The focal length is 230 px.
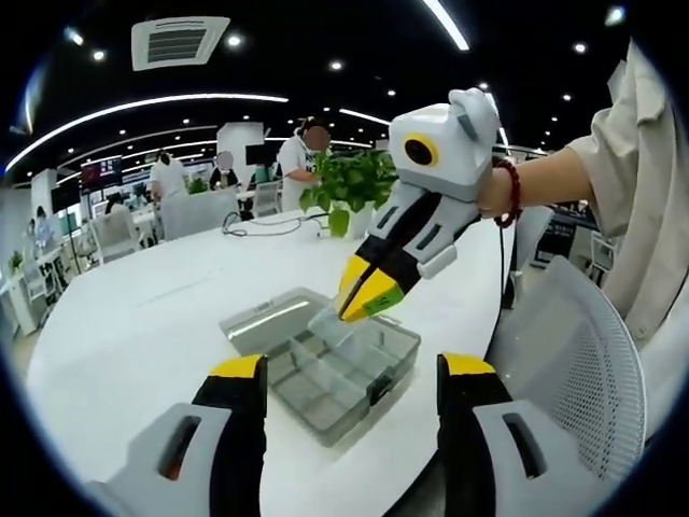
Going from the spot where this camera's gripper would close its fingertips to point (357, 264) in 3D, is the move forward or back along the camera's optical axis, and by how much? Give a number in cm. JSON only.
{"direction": "forward", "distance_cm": 6.2}

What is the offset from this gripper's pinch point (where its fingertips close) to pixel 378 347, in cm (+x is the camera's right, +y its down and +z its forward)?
(3.5, 6.3, 17.4)

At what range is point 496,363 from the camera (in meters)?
0.233

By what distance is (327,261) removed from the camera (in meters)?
0.588

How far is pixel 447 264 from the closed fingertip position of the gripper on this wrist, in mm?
94

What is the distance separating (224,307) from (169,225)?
863mm

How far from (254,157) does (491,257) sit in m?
3.887

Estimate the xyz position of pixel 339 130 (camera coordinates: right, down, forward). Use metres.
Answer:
(-0.272, -3.323, 5.299)

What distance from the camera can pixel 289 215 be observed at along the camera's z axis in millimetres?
1186

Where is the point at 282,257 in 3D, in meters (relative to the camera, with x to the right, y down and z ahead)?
(-0.187, 0.001, 0.611)

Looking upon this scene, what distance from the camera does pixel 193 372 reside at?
223 mm

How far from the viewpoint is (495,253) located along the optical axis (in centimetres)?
62.3

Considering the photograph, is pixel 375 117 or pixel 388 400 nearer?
pixel 388 400

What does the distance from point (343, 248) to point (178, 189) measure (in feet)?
6.649

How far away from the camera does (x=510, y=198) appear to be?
0.564 ft

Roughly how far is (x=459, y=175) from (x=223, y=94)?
4.722 metres

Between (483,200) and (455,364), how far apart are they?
14.3cm

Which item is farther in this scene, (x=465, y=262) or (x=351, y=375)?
(x=465, y=262)

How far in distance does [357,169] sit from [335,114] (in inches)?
212.45

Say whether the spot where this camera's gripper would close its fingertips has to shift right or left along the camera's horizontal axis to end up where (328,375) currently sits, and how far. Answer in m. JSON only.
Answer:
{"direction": "left", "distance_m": 0.025}

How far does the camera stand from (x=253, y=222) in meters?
1.081

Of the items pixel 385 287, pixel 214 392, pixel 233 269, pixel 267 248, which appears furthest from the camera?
pixel 267 248

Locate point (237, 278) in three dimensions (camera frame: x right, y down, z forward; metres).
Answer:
(-0.268, 0.049, 0.492)

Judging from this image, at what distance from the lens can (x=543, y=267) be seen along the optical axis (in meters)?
2.161

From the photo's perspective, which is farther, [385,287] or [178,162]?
[178,162]

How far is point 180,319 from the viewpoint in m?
0.324

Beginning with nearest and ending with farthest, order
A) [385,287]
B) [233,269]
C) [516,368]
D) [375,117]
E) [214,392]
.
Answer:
[214,392] < [385,287] < [516,368] < [233,269] < [375,117]
